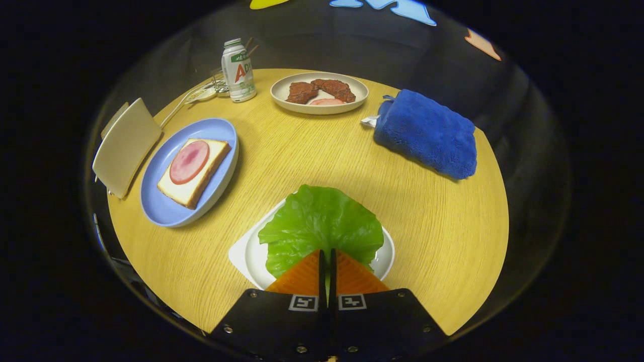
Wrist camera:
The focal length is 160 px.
how far is the surface at [344, 298] from the surface at [216, 244] in real life
A) 2 cm
B) 16 cm
C) 4 cm
D) 8 cm
B
how far is the surface at [419, 291] from the surface at [228, 286] in real life
A) 12 cm
B) 21 cm
B
how far is the surface at [360, 88] from the surface at [376, 198] in real life
A) 28 cm
B) 139 cm
C) 82 cm
D) 48 cm
A
Work out whether the surface at [344, 298] or the surface at [419, 291] is the more distant one.
A) the surface at [344, 298]
B) the surface at [419, 291]
B
From where this photo was taken, how far away is the surface at [360, 88]?
A) 61 cm
B) 7 cm
C) 29 cm
D) 14 cm
C
Give me the range from the camera to the surface at [272, 171].
A) 34 cm
B) 20 cm
B
From where this photo was taken, how far away is the surface at [216, 244]?
A) 31 cm
B) 3 cm
C) 15 cm
D) 7 cm
C
